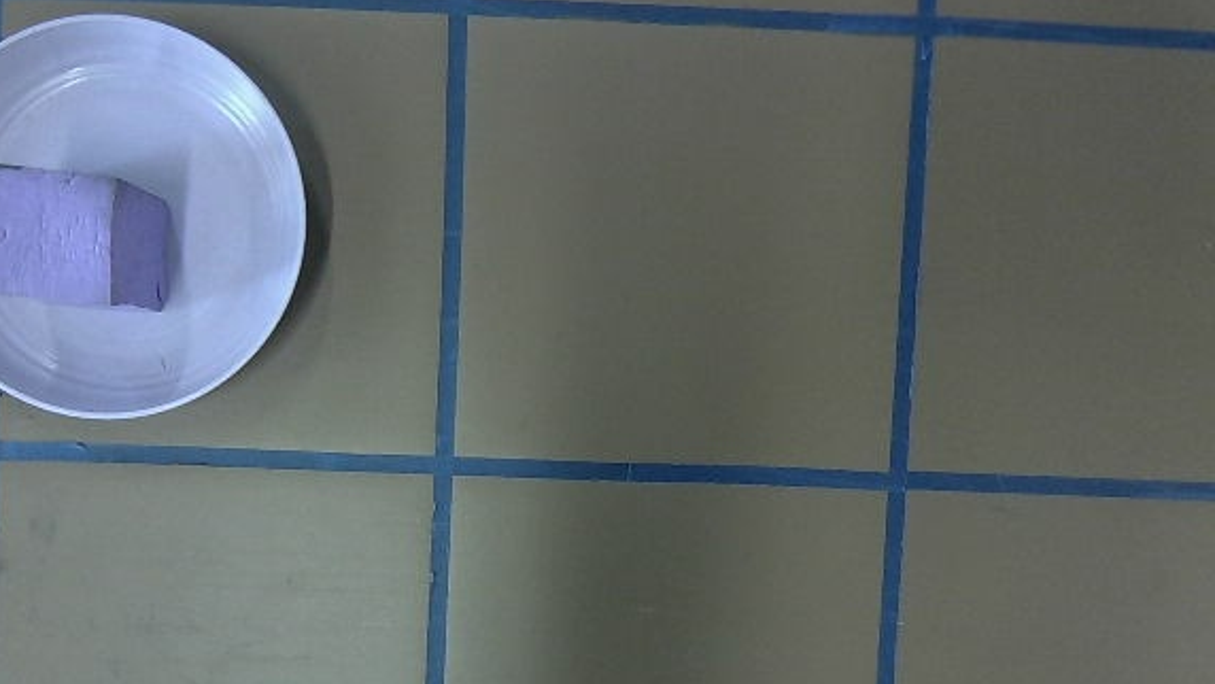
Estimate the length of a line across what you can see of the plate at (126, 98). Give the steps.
Physical size ≈ 19.8 cm
Opposite edges: (105, 15), (105, 417)
Apparent size = 417 − 15 = 402 px
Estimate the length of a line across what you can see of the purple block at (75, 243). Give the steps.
Physical size ≈ 5.9 cm
Opposite edges: (72, 305), (80, 175)
Apparent size = √((80 − 72)² + (305 − 175)²) = 130 px
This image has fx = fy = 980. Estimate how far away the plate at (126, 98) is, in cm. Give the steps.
Distance from the camera = focal length × physical size / apparent size = 980 × 19.8 / 402 = 48.3 cm
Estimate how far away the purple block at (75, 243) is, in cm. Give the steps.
Distance from the camera = focal length × physical size / apparent size = 980 × 5.9 / 130 = 44.5 cm
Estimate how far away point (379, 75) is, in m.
0.509
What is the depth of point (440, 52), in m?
0.509
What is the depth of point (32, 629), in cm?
51.8
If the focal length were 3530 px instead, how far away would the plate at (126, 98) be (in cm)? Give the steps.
Distance from the camera = focal length × physical size / apparent size = 3530 × 19.8 / 402 = 173.9 cm
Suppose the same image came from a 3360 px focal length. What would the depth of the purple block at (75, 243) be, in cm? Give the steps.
Distance from the camera = focal length × physical size / apparent size = 3360 × 5.9 / 130 = 152.5 cm
